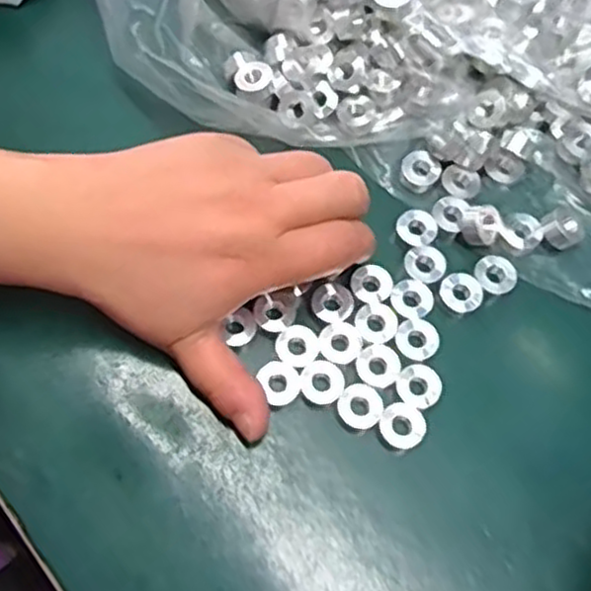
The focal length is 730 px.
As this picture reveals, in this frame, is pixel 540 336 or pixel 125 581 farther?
pixel 540 336

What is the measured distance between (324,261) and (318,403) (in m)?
0.060

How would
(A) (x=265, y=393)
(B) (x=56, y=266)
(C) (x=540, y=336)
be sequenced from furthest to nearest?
(C) (x=540, y=336)
(A) (x=265, y=393)
(B) (x=56, y=266)

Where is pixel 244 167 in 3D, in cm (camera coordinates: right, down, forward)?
(-2.0, -5.0, 28.6)

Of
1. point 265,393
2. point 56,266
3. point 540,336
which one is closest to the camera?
point 56,266

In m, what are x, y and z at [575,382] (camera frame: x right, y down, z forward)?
(0.115, 0.036, 0.319)

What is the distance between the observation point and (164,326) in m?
0.284

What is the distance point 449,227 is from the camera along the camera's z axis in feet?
1.104

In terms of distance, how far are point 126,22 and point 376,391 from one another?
189 mm

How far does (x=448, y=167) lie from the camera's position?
34.5cm

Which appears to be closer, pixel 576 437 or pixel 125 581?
pixel 125 581

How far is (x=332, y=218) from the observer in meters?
0.289

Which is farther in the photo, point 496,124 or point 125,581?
point 496,124

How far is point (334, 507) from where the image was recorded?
29.3 centimetres

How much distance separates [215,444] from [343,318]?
0.074 meters

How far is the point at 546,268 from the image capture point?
1.114 ft

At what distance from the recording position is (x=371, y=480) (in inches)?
11.78

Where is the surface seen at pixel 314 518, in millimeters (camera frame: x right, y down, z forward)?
(7, 86, 291)

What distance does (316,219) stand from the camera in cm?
28.7

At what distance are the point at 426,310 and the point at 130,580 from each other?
161mm

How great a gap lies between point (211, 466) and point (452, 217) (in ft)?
0.501

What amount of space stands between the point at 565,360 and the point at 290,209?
13.6 cm

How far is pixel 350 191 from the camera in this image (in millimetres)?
292
